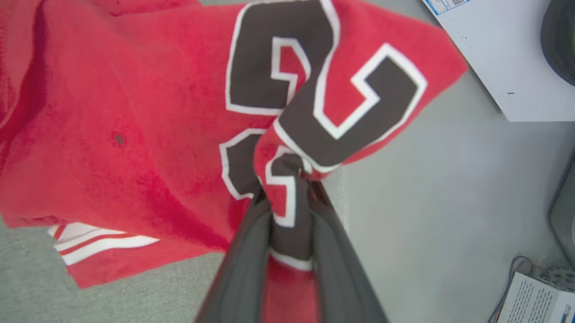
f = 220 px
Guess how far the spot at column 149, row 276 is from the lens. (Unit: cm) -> 15.6
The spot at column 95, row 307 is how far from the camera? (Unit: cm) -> 14.5
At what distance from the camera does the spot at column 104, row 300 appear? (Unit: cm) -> 14.7
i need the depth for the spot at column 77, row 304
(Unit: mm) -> 141
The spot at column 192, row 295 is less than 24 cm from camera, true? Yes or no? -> Yes.
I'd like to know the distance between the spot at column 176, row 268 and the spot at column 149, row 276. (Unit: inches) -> 0.7
